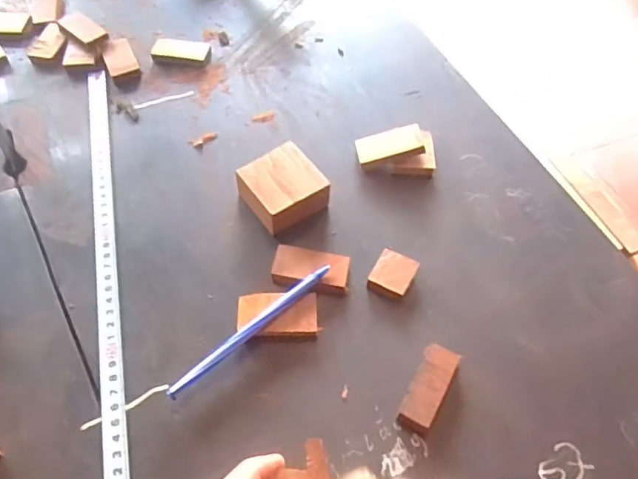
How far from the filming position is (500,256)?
0.434 metres

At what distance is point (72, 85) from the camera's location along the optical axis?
1.741 ft

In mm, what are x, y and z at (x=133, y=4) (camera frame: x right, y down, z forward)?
(-204, -258, 611)

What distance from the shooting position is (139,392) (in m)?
0.365

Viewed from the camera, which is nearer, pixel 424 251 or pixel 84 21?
pixel 424 251

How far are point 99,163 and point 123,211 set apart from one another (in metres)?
0.060

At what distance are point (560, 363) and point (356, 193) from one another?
7.69 inches

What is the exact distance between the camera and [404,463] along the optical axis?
345 mm

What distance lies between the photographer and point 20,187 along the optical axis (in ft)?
1.513

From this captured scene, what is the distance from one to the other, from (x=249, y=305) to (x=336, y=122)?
0.205 meters

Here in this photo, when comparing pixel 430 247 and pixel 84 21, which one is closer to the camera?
pixel 430 247

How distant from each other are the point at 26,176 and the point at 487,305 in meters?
0.387

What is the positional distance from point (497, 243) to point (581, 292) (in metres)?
0.067

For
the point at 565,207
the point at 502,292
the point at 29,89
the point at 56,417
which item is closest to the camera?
the point at 56,417

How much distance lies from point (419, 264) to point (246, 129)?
7.93 inches

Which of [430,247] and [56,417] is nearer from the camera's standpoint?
[56,417]

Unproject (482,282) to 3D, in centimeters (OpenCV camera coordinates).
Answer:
(12.0, 3.2, 42.1)

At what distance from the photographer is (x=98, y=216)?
0.441 m

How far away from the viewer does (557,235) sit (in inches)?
17.67

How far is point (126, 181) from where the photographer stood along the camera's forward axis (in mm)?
464

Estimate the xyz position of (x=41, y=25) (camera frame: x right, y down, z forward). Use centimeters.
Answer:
(-28.8, -22.2, 57.3)

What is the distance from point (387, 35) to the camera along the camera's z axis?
581 mm

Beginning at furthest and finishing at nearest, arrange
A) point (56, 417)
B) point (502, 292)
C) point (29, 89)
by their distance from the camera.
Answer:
point (29, 89), point (502, 292), point (56, 417)
